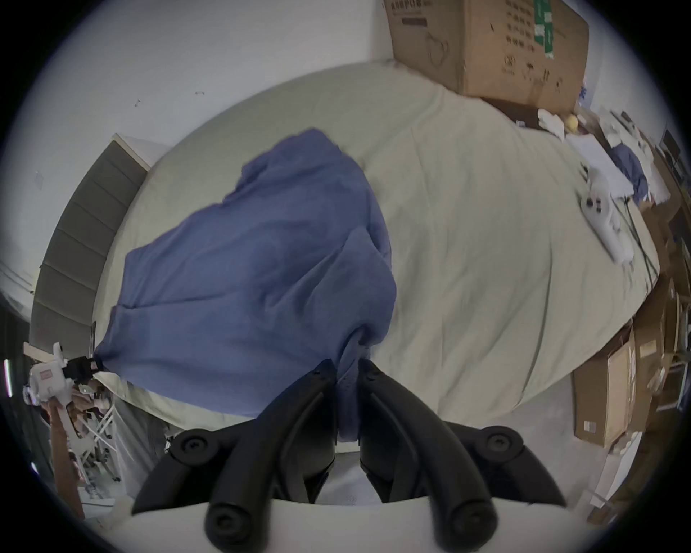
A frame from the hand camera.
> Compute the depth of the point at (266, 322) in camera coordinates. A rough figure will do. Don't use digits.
twenty centimetres
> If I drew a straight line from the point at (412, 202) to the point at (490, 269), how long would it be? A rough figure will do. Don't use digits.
twelve centimetres
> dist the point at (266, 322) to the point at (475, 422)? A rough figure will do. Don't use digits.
twenty-three centimetres
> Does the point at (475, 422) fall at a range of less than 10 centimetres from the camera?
no
